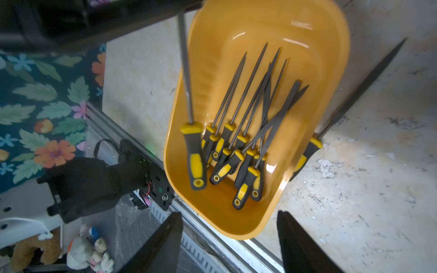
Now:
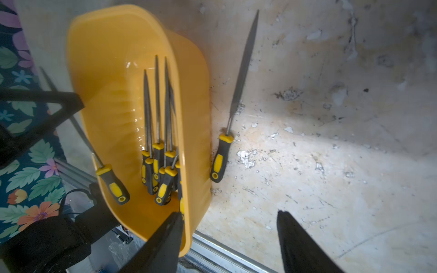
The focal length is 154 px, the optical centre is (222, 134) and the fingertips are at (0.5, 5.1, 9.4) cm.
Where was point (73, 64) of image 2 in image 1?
[201, 16]
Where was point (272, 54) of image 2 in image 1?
[404, 81]
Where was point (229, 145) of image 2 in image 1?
[315, 150]
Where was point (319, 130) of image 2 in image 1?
[426, 166]
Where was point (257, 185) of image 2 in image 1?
[327, 196]
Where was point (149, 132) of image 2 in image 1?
[224, 111]
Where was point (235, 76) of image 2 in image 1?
[350, 89]
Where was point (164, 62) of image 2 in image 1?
[276, 52]
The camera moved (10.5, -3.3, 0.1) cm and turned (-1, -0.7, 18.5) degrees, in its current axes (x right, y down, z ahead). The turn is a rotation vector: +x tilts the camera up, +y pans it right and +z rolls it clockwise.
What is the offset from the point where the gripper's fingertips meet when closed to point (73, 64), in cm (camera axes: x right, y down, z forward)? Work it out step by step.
Match in image 1: (201, 16)
Lens distortion: small
Without the rotation = (201, 16) rotated by (1, 0.7, -18.5) degrees = (165, 25)
Disparity in x = 165 − 73 = 92 px
Pixels from centre = 165 − 222 = -57 px
Depth = (focal length × move right − pixels from centre × move ahead) / disparity = (154 × 10.5 − (-57) × 0.1) / 92 = (1617 − (-5.7)) / 92 = 1622.7 / 92 = 17.6 cm
Right of the camera ≈ -17.3 cm
Down from the camera ≈ -7.5 cm
Offset = (right, down, depth) − fingertips = (-17.3, -7.5, 17.6) − (0.5, 5.1, 9.4) = (-17.8, -12.6, 8.2) cm
If I closed now, would that point be between the fingertips? no
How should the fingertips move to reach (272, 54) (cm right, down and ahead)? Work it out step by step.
Match in image 1: (404, 81)
Lens distortion: small
Without the rotation = (404, 81) rotated by (1, 0.7, -18.5) degrees = (383, 20)
Disparity in x = 383 − 272 = 111 px
Pixels from centre = 383 − 222 = 161 px
Depth = (focal length × move right − pixels from centre × move ahead) / disparity = (154 × 10.5 − 161 × 0.1) / 111 = (1617 − 16.1) / 111 = 1600.9 / 111 = 14.4 cm
Right of the camera ≈ 4.6 cm
Down from the camera ≈ -7.0 cm
Offset = (right, down, depth) − fingertips = (4.6, -7.0, 14.4) − (0.5, 5.1, 9.4) = (4.1, -12.1, 5.0) cm
If I closed now, would that point be between the fingertips? no
